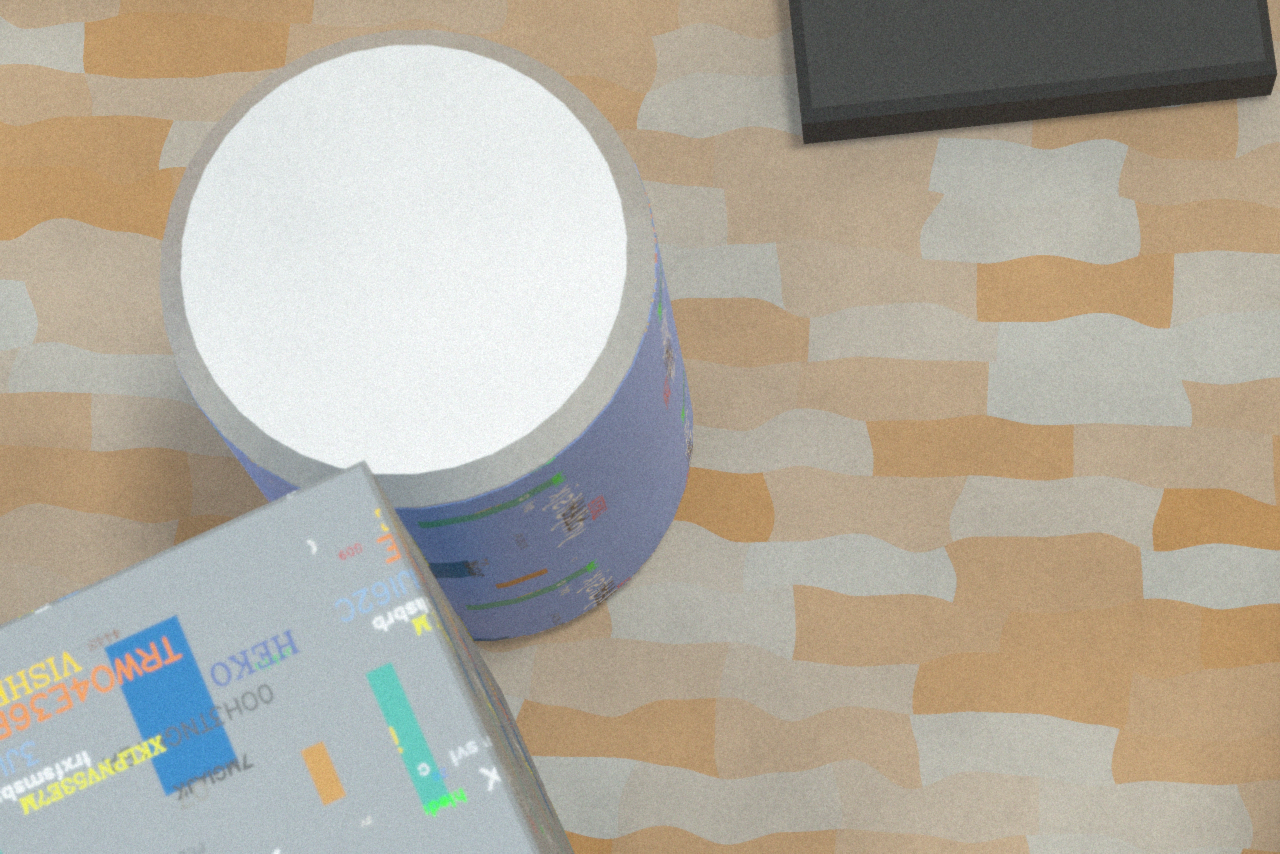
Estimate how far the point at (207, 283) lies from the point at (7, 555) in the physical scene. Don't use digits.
twelve centimetres
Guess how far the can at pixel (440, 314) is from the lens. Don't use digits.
fifty-two centimetres
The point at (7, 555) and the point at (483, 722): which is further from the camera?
the point at (7, 555)
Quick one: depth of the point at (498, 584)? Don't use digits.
fifty-eight centimetres
